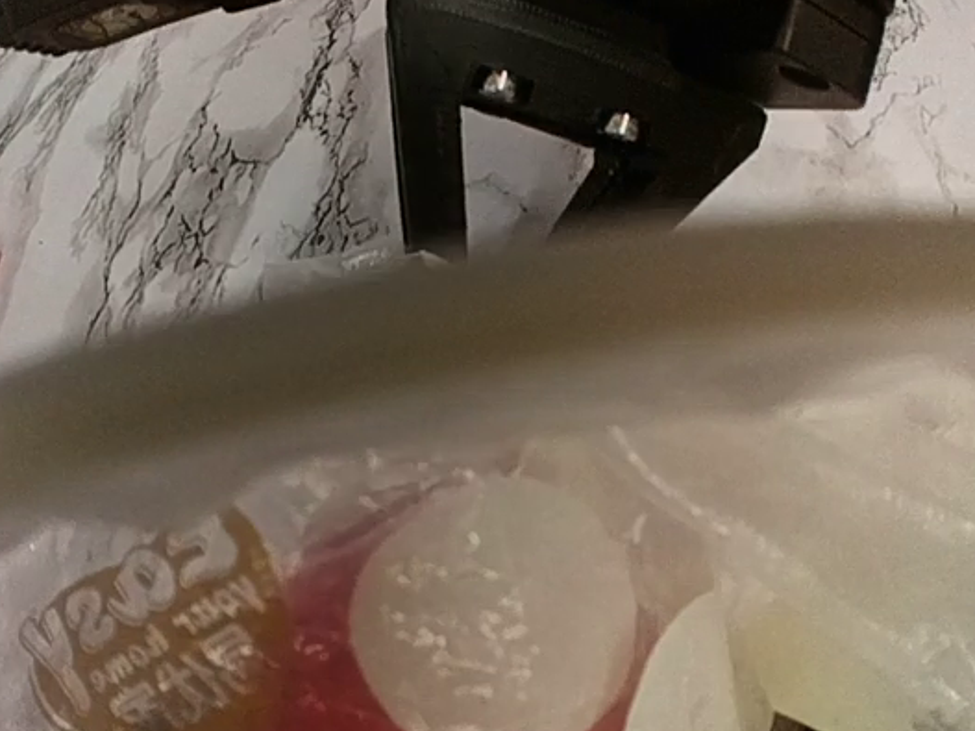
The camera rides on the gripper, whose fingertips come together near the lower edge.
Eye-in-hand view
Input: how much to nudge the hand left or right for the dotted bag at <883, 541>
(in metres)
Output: Right by 0.096 metres.
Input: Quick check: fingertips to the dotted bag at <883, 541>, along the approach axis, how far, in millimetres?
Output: 40 millimetres.
